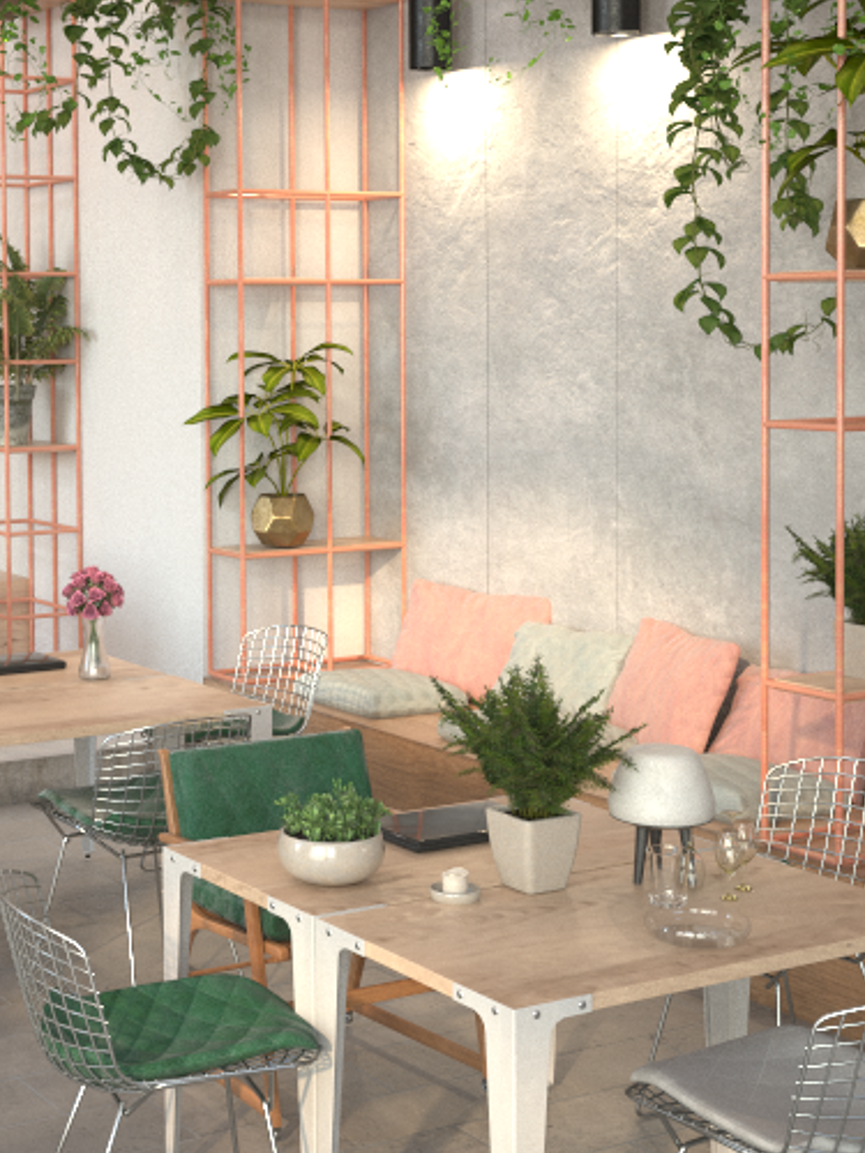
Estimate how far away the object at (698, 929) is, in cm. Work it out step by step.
Edge pixels: (645, 921), (751, 928)
Physical size ≈ 22.3 cm
Size in pixels = √((751 - 645)² + (928 - 921)²) = 106 px
Focal length ≈ 2050 px
Depth = focal length × physical size / size in pixels = 2050 × 22.3 / 106 = 431.3 cm
